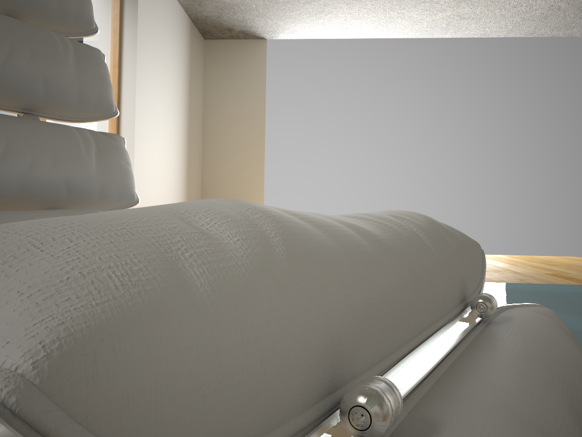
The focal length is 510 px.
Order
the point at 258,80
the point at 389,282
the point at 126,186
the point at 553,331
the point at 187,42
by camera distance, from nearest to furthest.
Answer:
the point at 389,282 → the point at 553,331 → the point at 126,186 → the point at 187,42 → the point at 258,80

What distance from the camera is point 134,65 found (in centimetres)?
390

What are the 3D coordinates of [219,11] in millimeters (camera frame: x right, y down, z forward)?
(-719, -2095, 5141)

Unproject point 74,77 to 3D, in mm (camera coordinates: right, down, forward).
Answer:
(-326, -212, 766)

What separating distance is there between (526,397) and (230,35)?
6.02m

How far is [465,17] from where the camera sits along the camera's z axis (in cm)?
520

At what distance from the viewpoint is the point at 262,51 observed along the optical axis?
19.5ft

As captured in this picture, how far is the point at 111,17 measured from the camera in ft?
12.4

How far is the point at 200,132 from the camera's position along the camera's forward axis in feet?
19.3

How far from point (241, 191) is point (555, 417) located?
5.76 metres

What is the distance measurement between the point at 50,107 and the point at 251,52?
548 cm

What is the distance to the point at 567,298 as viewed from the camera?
2.61 metres

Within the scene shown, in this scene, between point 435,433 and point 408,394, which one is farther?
point 408,394

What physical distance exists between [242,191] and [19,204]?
5.30 metres

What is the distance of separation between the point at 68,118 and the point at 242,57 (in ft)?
17.8

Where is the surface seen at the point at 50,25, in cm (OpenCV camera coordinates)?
(-40, -32, 83)

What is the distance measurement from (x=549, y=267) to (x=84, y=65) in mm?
4337

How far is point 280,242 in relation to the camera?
0.68 feet

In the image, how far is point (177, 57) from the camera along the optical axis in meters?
4.93

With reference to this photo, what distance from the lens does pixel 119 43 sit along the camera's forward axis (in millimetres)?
3874

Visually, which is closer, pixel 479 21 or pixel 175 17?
pixel 175 17

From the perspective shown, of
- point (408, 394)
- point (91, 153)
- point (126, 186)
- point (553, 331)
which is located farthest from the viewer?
point (126, 186)
